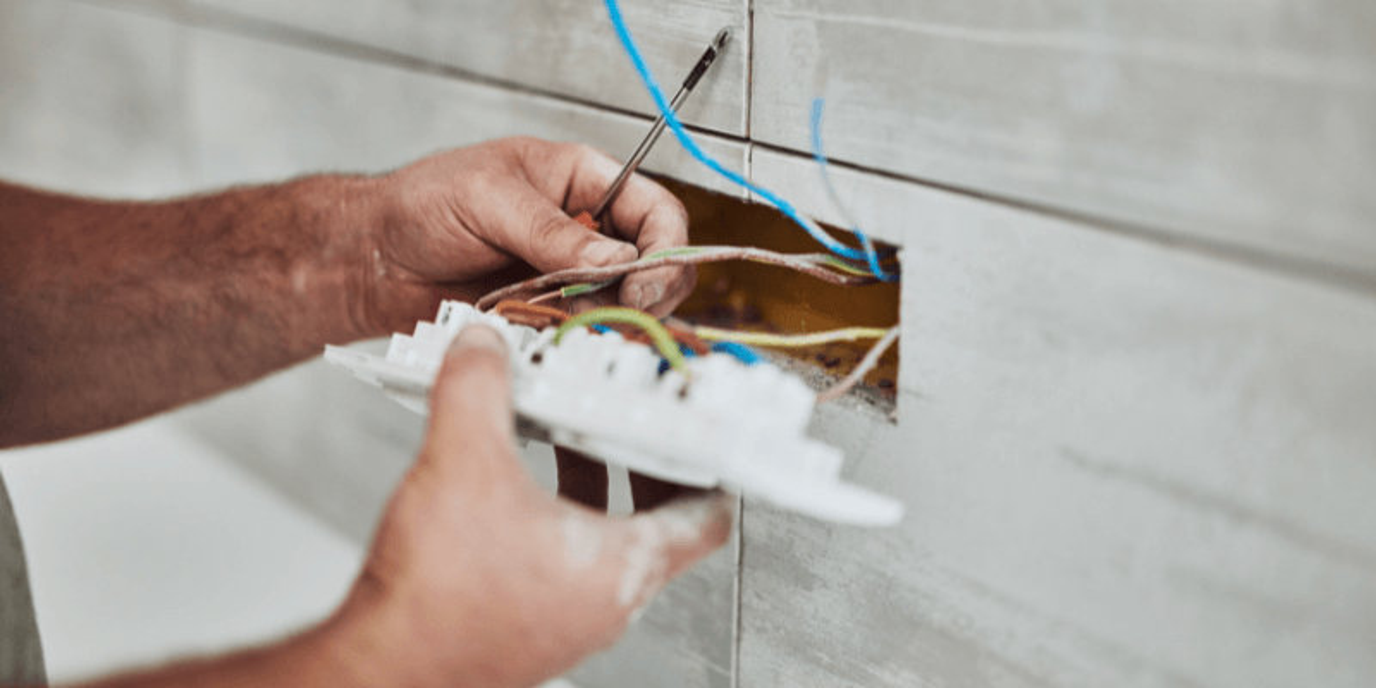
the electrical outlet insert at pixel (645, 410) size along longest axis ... 14.3 cm.
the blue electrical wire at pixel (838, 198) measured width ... 0.3 cm.
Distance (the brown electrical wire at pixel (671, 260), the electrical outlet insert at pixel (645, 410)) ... 8.5 cm.
